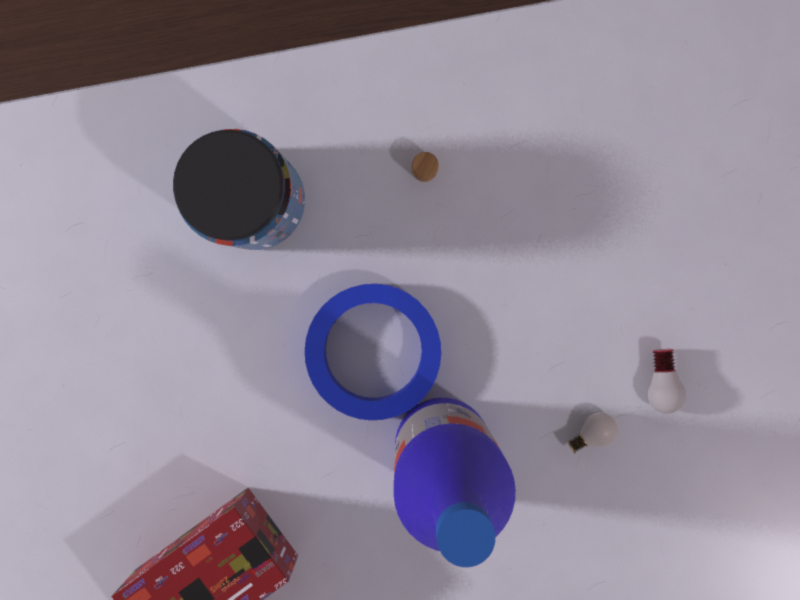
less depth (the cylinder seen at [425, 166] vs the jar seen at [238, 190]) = The jar
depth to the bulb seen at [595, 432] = 812 mm
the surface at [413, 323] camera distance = 811 mm
